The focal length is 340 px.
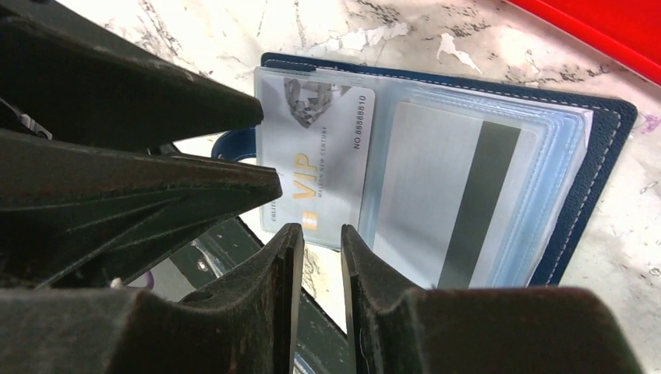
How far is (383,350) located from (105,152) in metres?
0.085

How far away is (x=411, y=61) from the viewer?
0.462 feet

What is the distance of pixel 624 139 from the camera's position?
4.16 inches

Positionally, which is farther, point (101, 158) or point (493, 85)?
point (493, 85)

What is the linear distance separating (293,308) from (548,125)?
0.105 meters

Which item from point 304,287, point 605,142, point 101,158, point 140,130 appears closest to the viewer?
point 101,158

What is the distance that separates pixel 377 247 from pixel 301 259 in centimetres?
4.7

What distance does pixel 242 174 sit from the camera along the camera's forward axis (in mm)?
114

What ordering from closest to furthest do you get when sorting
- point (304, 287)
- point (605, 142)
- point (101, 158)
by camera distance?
point (101, 158)
point (605, 142)
point (304, 287)

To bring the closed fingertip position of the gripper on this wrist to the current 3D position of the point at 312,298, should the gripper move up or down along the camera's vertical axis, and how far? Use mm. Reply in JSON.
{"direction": "down", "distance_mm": 58}

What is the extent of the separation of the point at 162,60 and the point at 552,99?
0.134 meters

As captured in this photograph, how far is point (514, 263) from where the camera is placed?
133 millimetres

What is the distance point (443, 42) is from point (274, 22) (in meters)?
0.089

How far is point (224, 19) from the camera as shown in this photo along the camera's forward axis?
191mm

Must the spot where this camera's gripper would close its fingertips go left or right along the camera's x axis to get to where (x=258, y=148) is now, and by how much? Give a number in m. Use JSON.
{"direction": "left", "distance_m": 0.033}

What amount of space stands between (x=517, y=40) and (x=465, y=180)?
52 mm

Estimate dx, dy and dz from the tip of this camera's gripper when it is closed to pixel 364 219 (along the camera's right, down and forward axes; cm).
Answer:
(2.1, -0.4, 2.0)

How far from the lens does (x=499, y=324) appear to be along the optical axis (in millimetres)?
31

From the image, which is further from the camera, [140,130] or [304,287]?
[304,287]

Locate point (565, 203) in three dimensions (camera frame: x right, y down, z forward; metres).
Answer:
(0.082, 0.005, 0.118)

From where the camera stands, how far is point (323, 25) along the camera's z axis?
0.518 ft

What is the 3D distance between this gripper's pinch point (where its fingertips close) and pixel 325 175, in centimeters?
3.1

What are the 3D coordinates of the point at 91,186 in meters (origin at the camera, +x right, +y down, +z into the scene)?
(-0.058, -0.001, 0.081)

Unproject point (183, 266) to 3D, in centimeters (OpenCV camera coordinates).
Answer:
(-14.4, 7.6, 32.6)

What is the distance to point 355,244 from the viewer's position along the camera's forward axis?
0.113 metres

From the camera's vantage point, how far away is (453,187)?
0.137 metres
